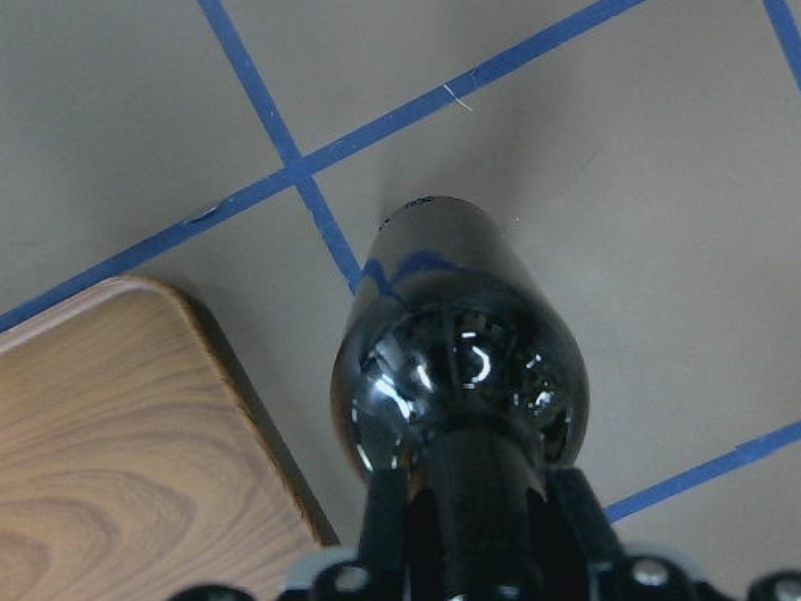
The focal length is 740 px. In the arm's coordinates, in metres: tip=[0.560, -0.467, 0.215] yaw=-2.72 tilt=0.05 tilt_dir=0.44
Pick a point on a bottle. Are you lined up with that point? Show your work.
Bottle: at (460, 368)
Where the gripper would land: (468, 305)
Offset right in the image: about -0.003 m
Offset up in the image: about 0.025 m, ignoring height (the point only appears below the landing spot because of the viewpoint)
Image right, in the arm's axes = (cos(yaw), sin(yaw)) = (cos(-2.72), sin(-2.72)) = (-0.912, -0.409)
Image up, in the arm's axes = (-sin(yaw), cos(yaw)) = (0.409, -0.912)
Move = offset right * image right + offset up * image up = -0.003 * (-0.912, -0.409) + 0.025 * (0.409, -0.912) = (0.013, -0.022) m
Target = tip + move = (0.560, -0.467) + (0.013, -0.022) = (0.573, -0.489) m
Length of the move = sqrt(0.013^2 + (-0.022)^2) = 0.026 m
Lined up (within 0.02 m)? 0.026 >= 0.02, so no
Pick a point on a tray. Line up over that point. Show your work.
Tray: at (68, 449)
Where the gripper would land: (468, 305)
Offset right in the image: about -0.220 m
Offset up in the image: about -0.079 m
Image right, in the arm's axes = (cos(yaw), sin(yaw)) = (cos(-2.72), sin(-2.72)) = (-0.912, -0.409)
Image up, in the arm's axes = (-sin(yaw), cos(yaw)) = (0.409, -0.912)
Move = offset right * image right + offset up * image up = -0.220 * (-0.912, -0.409) + (-0.079) * (0.409, -0.912) = (0.168, 0.162) m
Target = tip + move = (0.560, -0.467) + (0.168, 0.162) = (0.728, -0.305) m
Length of the move = sqrt(0.168^2 + 0.162^2) = 0.233 m
Lined up to begin with (within 0.02 m)? 0.233 >= 0.02, so no
